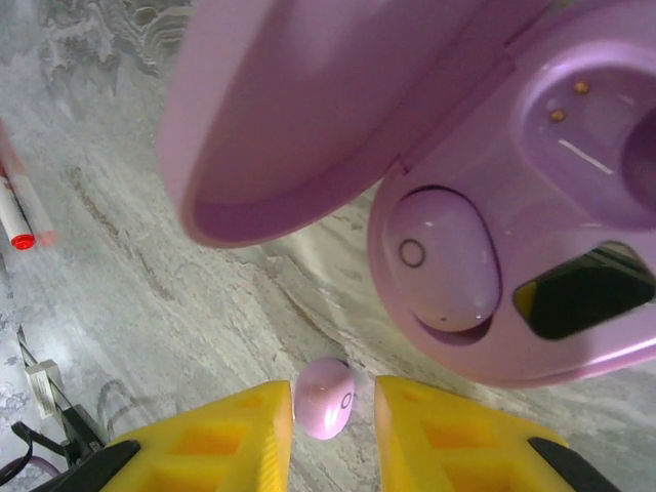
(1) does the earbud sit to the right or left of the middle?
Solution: right
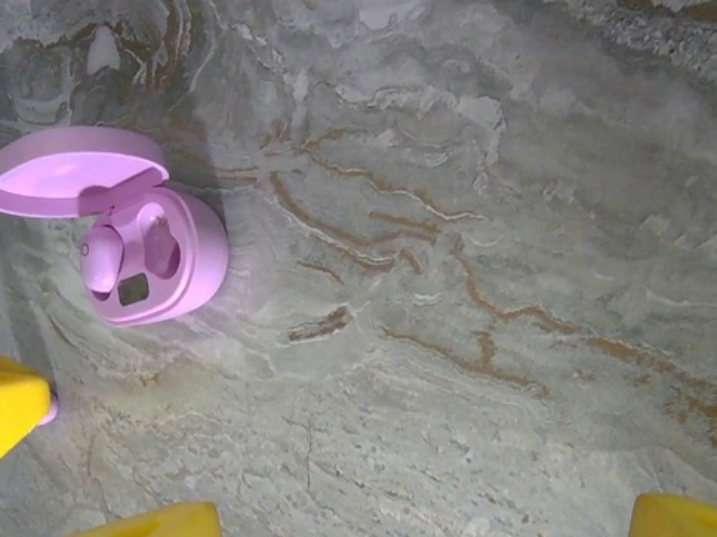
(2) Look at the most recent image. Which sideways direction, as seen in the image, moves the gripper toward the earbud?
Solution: left
